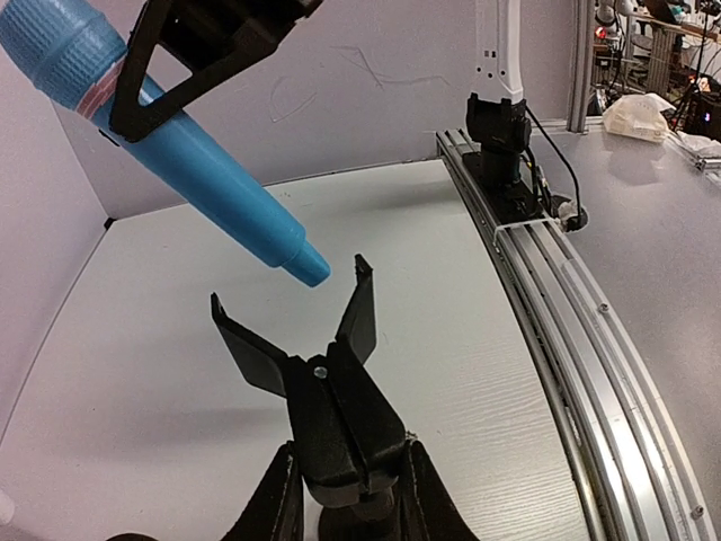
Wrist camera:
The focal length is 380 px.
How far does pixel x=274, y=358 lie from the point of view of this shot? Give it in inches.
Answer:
Its depth is about 4.8 in.
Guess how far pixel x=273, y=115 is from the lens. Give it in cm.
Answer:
66.6 cm.
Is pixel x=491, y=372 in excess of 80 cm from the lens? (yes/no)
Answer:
no
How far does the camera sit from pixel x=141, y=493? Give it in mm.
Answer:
Depth: 304 mm.
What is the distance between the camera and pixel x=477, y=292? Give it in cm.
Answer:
43.5 cm from the camera.
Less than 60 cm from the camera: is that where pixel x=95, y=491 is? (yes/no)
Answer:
yes
